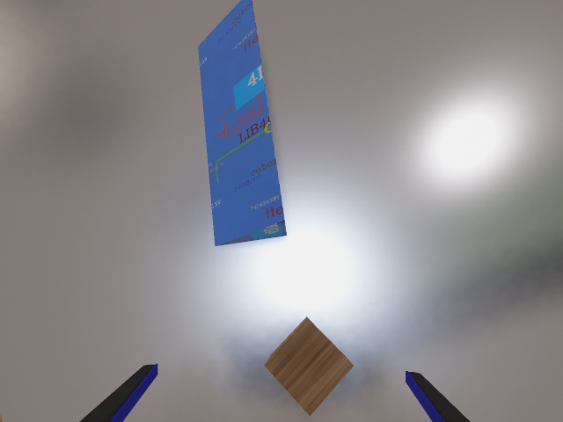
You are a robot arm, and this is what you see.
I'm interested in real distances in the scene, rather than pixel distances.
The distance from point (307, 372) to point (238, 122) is 14.3 centimetres.
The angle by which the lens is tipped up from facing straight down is 16°.
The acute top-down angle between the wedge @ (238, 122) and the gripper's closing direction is 81°.
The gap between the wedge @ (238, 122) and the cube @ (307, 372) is 4.9 centimetres.
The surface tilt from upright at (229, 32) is 49°.
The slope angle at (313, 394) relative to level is 0°.
